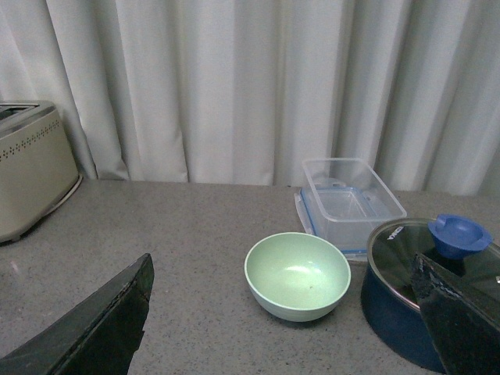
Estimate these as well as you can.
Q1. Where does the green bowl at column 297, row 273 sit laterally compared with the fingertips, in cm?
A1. Right 6 centimetres

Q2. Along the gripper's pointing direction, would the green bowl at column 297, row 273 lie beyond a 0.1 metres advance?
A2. Yes

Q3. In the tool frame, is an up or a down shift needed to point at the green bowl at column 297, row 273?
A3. Down

